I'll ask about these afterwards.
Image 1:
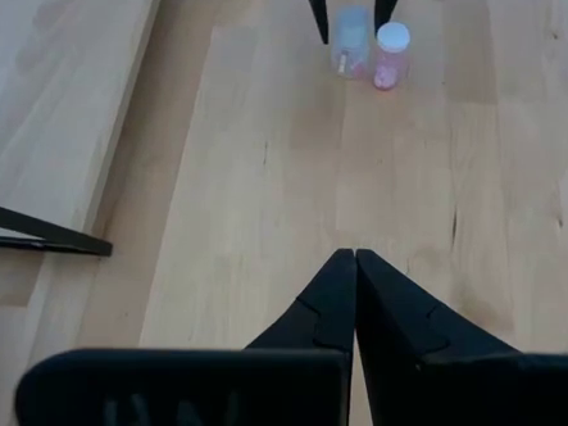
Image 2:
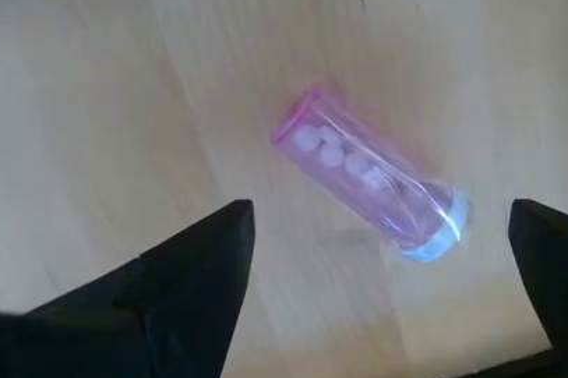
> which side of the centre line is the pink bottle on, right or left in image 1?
Right.
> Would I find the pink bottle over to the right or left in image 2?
Right.
